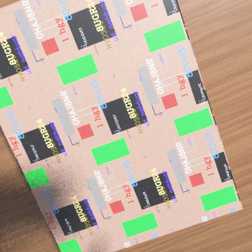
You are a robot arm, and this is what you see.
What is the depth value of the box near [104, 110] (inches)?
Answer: 10.5 inches
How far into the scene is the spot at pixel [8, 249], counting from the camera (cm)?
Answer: 36.5 centimeters
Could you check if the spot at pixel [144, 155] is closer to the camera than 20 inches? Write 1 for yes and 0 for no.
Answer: 1
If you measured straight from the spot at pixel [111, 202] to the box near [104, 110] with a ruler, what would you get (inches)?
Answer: 2.5 inches
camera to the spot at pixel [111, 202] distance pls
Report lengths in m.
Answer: 0.282 meters
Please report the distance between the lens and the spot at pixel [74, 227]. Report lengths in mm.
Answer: 287 millimeters
